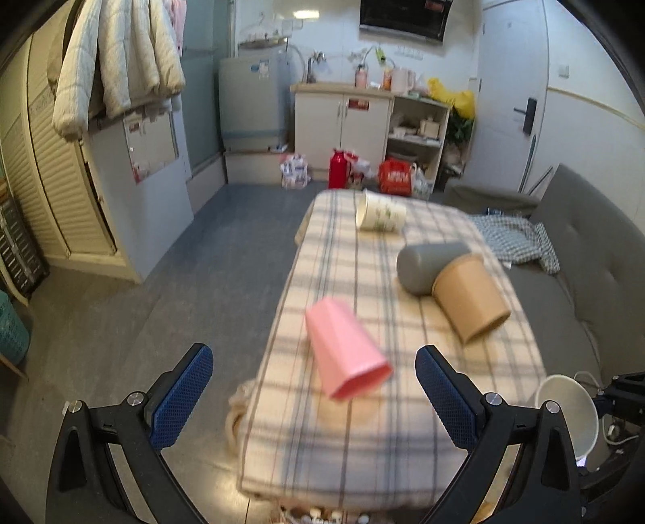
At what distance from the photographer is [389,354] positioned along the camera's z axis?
0.267 meters

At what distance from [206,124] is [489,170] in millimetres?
2108

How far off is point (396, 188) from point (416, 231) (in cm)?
140.0

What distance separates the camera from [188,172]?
1342mm

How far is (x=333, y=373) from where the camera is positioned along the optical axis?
201mm

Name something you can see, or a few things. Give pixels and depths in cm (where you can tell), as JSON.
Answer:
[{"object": "grey cup", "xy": [423, 266], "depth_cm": 29.6}, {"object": "checked cloth", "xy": [520, 242], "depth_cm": 73.2}, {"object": "plaid-covered table", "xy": [363, 443], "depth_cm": 19.2}, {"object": "tan cup", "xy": [470, 296], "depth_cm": 24.7}, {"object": "grey sofa", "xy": [581, 258]}, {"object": "white printed cup", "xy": [381, 218], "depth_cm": 41.6}]

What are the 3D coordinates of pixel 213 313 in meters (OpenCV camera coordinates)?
(-0.401, 0.152, 0.929)

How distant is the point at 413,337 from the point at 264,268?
927 millimetres

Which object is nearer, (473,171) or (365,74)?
(365,74)

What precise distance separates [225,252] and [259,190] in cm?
75.8

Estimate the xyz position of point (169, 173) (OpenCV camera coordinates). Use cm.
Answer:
(-79.0, -55.8, 111.6)

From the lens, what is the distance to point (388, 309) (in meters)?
0.316

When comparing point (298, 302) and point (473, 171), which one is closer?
point (298, 302)

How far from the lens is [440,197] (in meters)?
1.861

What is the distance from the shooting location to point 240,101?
1426mm

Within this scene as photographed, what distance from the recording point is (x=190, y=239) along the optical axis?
1.297m

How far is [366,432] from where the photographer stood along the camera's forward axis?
20.1cm

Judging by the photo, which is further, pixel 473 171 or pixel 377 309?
pixel 473 171
